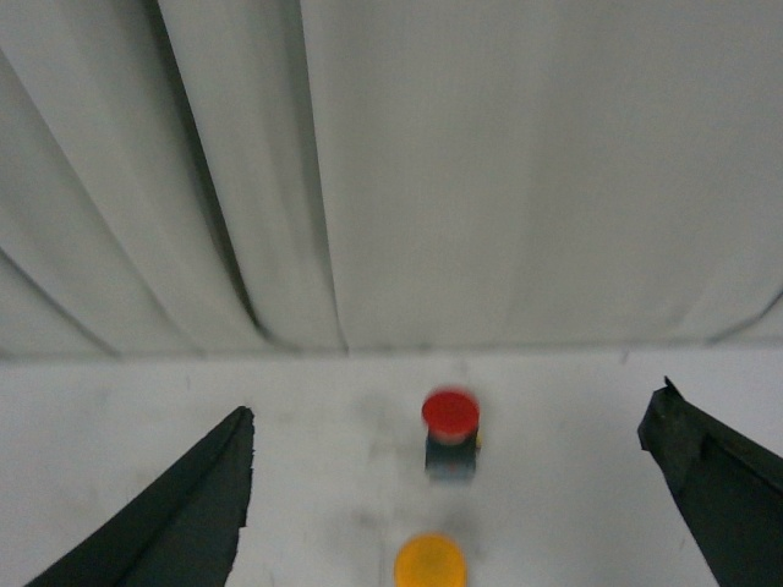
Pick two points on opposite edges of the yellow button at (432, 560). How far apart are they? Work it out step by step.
Actual span ≈ 3.6 cm
Endpoints: (395, 560), (464, 560)
Apparent span = 464 - 395 = 69 px
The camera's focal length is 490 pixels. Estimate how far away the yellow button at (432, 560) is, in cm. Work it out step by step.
Depth = focal length * actual span / apparent span = 490 * 3.6 / 69 = 25.6 cm
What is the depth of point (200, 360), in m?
0.467
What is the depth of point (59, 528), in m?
0.359
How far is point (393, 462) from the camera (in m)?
0.377
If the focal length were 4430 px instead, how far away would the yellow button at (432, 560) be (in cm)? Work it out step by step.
Depth = focal length * actual span / apparent span = 4430 * 3.6 / 69 = 231.1 cm
